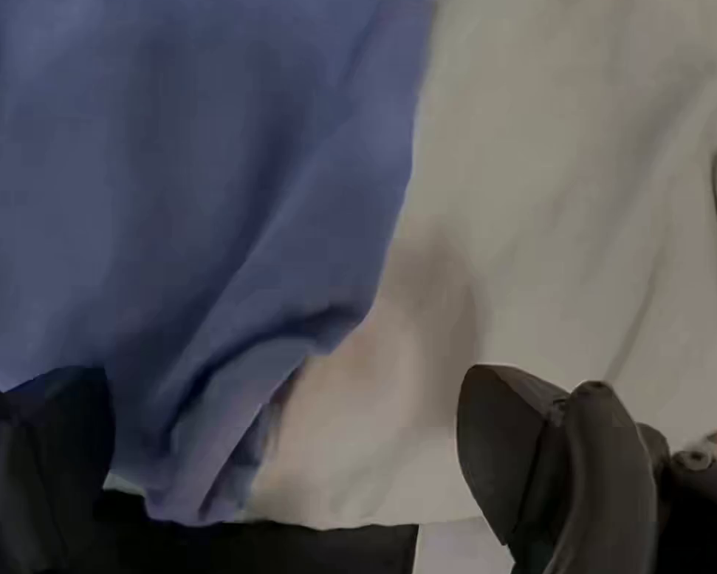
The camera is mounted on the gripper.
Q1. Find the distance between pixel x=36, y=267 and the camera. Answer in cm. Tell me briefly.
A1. It's roughly 14.9 cm from the lens.

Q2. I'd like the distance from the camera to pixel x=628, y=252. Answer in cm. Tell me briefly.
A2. I'd say 12.6 cm.

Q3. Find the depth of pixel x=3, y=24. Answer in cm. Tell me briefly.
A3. I'd estimate 13.0 cm.

